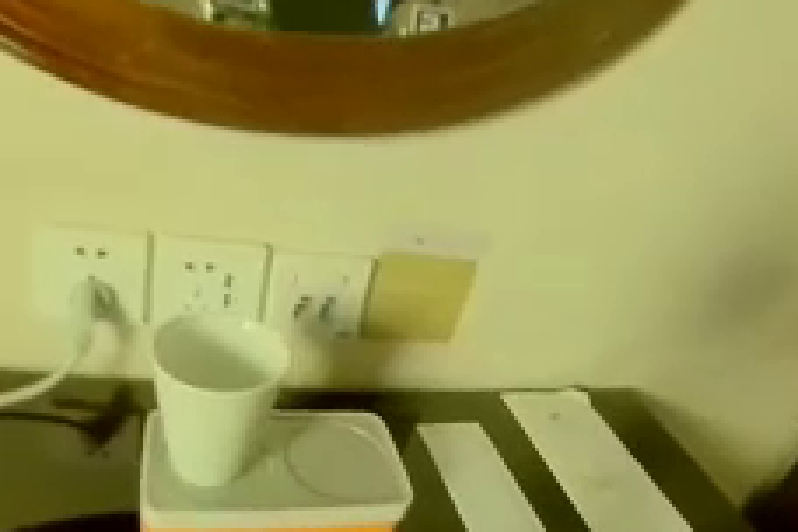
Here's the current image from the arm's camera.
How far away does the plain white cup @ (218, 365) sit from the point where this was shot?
That's 346 mm.
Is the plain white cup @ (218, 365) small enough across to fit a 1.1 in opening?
No.
